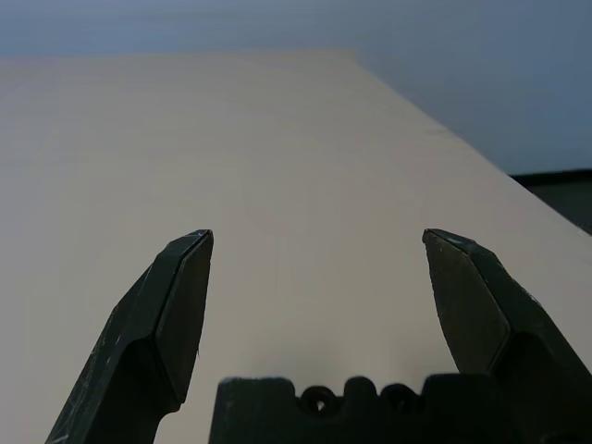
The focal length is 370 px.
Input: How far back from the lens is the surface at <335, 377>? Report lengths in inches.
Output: Approximately 7.6 inches
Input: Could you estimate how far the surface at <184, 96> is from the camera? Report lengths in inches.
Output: Approximately 23.6 inches
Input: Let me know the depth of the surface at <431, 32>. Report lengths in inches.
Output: Approximately 33.2 inches
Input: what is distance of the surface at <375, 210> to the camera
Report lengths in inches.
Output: Approximately 12.6 inches
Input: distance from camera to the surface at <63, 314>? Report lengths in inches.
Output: Approximately 9.0 inches
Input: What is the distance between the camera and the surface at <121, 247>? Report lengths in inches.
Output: Approximately 11.1 inches
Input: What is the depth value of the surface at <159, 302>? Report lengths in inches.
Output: Approximately 3.2 inches
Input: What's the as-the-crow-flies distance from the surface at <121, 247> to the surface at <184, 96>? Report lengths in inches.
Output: Approximately 15.4 inches
